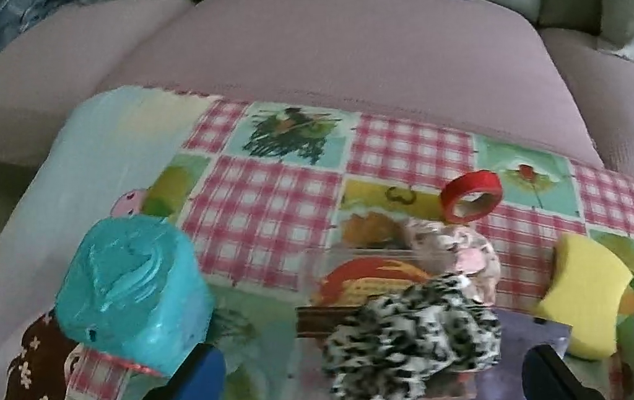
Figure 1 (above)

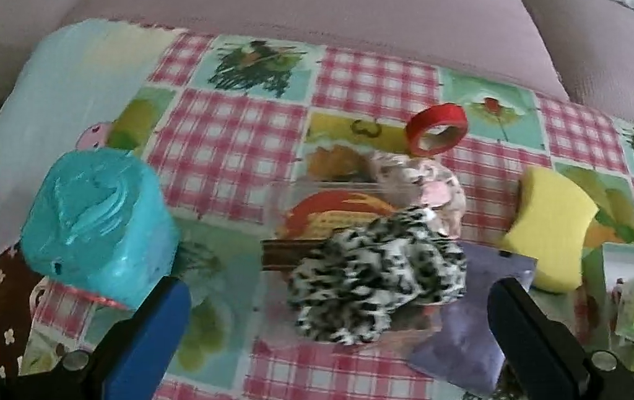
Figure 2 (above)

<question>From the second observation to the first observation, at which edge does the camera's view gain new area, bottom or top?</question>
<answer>top</answer>
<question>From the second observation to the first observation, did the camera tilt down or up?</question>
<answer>up</answer>
